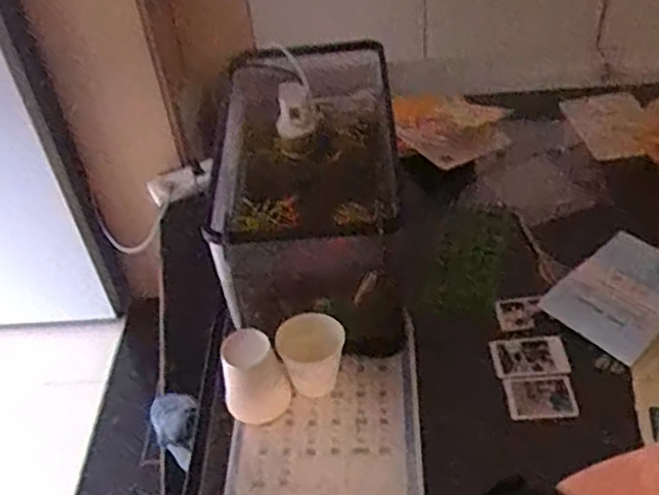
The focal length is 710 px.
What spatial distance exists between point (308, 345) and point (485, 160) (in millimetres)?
540

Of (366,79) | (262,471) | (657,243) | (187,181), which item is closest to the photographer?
(262,471)

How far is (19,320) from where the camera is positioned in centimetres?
202.8

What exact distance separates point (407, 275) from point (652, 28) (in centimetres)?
148.8

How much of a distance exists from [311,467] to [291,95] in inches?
21.50

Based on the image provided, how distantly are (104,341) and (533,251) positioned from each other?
1496mm

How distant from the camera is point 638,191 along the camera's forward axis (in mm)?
1101

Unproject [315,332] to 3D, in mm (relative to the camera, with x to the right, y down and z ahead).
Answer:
(-17, 101, 842)

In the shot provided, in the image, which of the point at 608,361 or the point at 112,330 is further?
the point at 112,330

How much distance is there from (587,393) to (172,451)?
71.9 centimetres

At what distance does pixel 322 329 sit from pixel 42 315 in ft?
4.999

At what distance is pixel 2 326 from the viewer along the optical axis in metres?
2.055

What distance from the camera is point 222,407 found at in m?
0.867

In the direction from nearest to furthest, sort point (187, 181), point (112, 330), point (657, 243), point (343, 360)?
point (343, 360) < point (657, 243) < point (187, 181) < point (112, 330)

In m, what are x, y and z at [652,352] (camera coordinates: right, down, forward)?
(0.391, 0.127, 0.864)

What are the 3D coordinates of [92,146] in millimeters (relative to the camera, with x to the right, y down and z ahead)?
(-550, -234, 1656)

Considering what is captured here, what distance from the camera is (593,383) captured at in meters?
0.860

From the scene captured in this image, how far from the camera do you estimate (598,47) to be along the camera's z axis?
2.022 metres

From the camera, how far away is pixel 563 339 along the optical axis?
2.929 feet

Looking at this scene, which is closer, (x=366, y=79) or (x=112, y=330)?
(x=366, y=79)

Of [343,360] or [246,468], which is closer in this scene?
[246,468]

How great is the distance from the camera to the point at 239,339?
0.834 meters

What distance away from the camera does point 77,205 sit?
1650 millimetres
